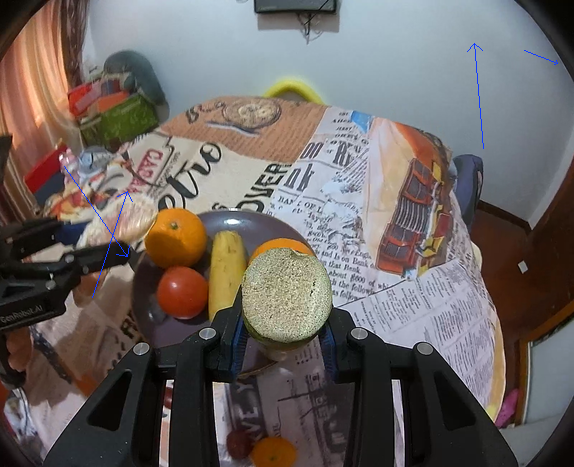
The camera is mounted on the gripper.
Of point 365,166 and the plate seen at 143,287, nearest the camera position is the plate seen at 143,287.
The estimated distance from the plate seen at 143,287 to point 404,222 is thirty-three centimetres.
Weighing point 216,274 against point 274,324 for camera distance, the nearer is point 274,324.
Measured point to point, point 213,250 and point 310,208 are fourteen centimetres apart.
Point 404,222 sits twenty-seven centimetres from the camera.
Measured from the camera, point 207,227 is twenty-five centimetres away.
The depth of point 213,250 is twenty-one centimetres.
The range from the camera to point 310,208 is twenty-nine centimetres.
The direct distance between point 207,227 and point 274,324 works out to twenty centimetres.
